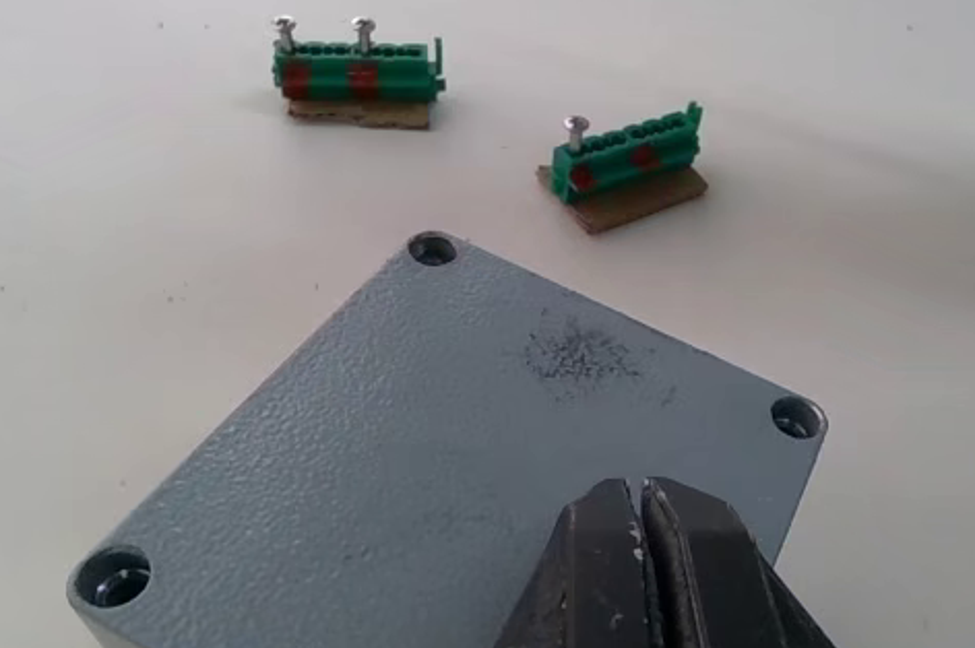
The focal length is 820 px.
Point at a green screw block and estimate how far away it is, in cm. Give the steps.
Position in the image: (645, 149)
Opposite edges: (619, 128), (636, 178)
Span in pixels = sqrt((636 - 619)^2 + (178 - 128)^2) = 53 px
Real span ≈ 1.5 cm
Distance = focal length * real span / span in pixels = 820 * 1.5 / 53 = 23.2 cm
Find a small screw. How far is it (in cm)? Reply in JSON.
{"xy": [575, 124], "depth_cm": 20.9}
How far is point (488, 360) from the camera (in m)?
0.12
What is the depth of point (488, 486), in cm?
10.4
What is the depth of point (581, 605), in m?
0.07
